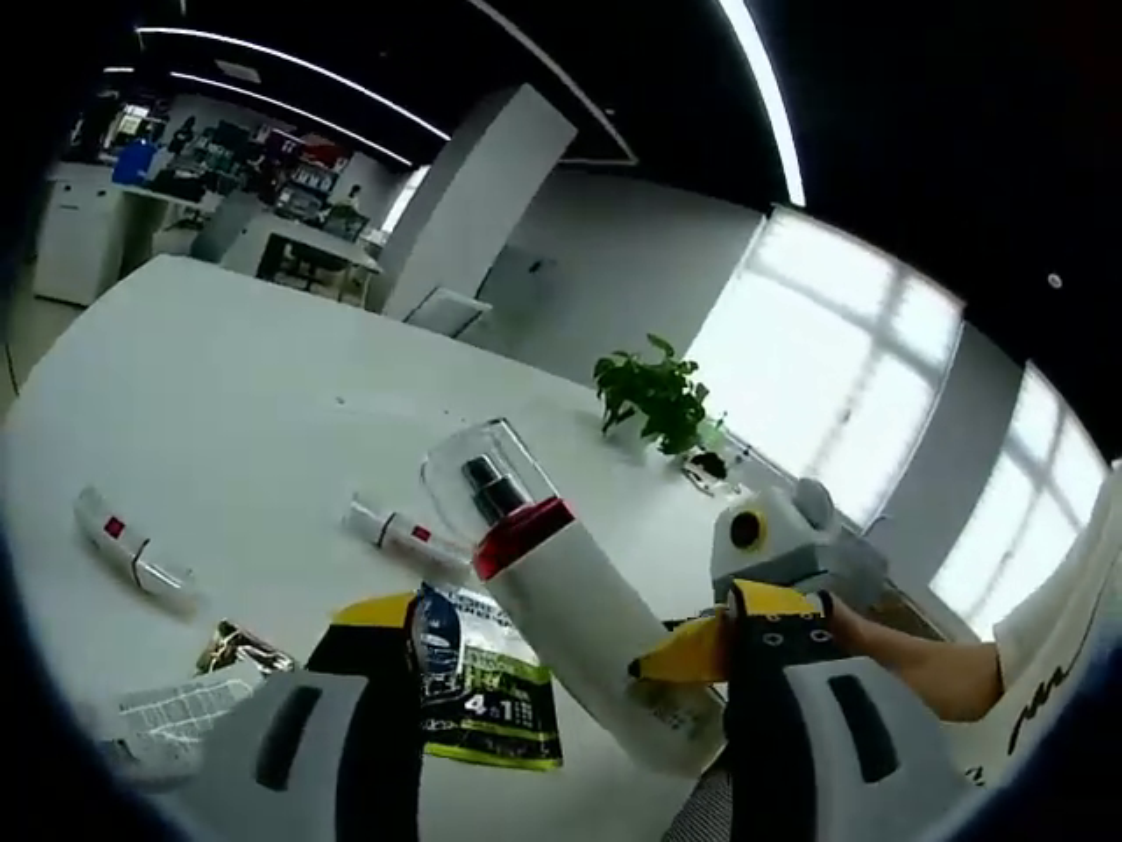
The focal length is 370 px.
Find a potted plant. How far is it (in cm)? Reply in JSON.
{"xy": [660, 395], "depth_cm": 98.8}
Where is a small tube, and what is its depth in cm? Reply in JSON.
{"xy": [388, 530], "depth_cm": 27.6}
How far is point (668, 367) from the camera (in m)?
1.067
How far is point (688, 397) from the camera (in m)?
1.035
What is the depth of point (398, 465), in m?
0.409
